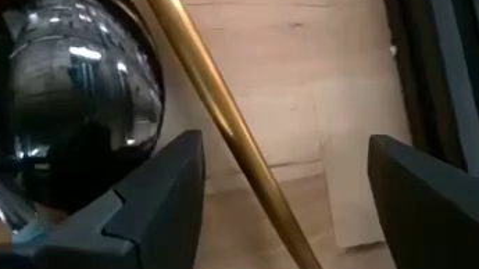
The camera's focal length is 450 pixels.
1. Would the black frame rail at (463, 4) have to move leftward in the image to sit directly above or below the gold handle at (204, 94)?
yes
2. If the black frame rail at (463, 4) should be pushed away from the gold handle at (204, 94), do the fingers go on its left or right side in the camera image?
left
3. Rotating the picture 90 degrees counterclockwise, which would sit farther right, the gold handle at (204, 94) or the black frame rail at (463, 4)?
the gold handle
